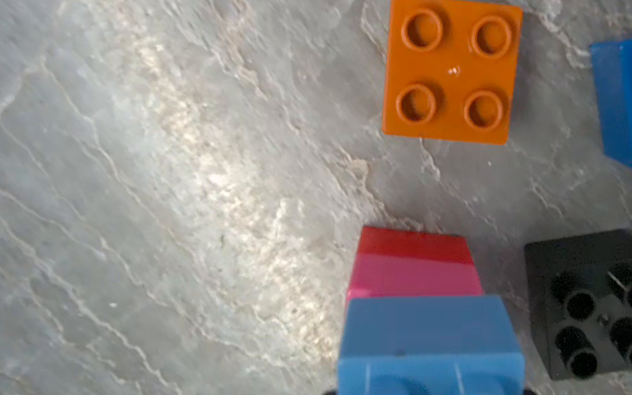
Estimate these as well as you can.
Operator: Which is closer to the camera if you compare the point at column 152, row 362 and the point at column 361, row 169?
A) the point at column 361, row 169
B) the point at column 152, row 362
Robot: A) the point at column 361, row 169
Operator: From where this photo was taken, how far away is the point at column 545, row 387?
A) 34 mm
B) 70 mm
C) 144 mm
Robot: C) 144 mm
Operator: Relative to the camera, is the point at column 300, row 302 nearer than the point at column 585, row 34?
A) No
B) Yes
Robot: A) No
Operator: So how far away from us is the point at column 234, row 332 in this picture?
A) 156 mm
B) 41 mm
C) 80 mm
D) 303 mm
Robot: A) 156 mm
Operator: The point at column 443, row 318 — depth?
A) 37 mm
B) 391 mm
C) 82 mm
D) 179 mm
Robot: C) 82 mm
